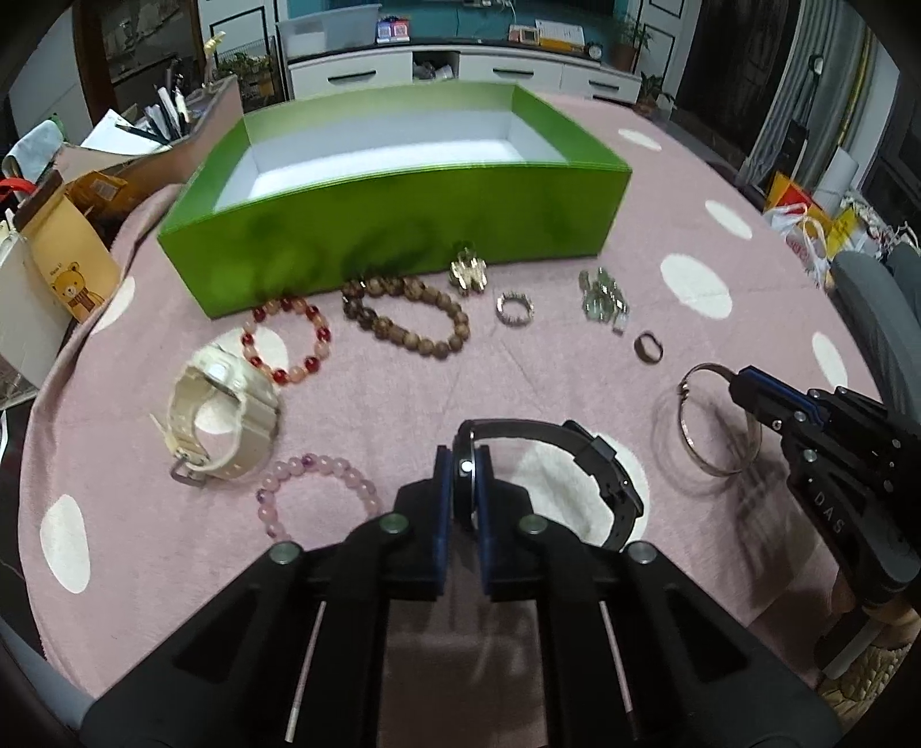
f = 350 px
Which lies at the greater depth: the black watch or the open green box?
the open green box

The gold flower brooch: how wide?
25 mm

How far away from the viewer does the gold flower brooch sit?
202 mm

